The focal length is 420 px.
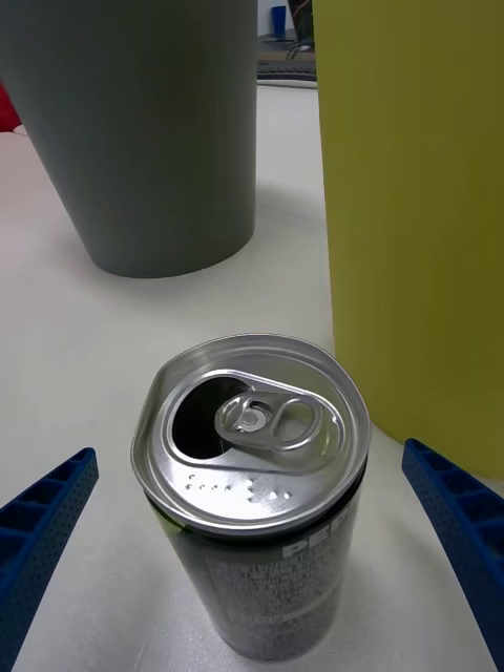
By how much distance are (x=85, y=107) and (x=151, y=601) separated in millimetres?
260

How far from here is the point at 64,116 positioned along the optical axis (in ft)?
0.819

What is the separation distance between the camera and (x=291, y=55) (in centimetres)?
155.4

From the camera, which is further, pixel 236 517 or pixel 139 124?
pixel 139 124

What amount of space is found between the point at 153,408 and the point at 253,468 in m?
0.028

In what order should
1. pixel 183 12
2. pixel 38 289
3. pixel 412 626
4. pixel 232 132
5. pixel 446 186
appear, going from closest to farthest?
1. pixel 446 186
2. pixel 412 626
3. pixel 183 12
4. pixel 232 132
5. pixel 38 289

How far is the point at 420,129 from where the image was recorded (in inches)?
4.31

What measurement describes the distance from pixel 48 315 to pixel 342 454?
280 mm

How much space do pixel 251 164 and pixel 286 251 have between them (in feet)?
0.247

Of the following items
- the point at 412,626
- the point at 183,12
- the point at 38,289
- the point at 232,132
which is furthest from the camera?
the point at 38,289

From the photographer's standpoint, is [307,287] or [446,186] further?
[307,287]

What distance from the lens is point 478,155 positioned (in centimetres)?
10.3

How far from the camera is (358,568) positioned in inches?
6.25

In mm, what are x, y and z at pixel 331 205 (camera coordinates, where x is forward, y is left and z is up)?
(167, -34, 54)

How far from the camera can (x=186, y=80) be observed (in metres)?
0.244

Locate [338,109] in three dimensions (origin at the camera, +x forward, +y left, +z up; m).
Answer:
(0.136, -0.030, 0.076)

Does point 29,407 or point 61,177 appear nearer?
point 29,407

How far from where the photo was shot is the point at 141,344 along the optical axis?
0.891 ft

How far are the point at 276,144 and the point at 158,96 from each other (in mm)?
351

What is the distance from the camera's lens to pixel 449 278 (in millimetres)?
130

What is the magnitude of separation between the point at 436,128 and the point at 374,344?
0.092 meters

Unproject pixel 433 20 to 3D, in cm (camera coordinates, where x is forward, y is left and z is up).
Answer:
(9.2, -4.2, 7.2)

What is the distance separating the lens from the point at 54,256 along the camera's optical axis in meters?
0.374
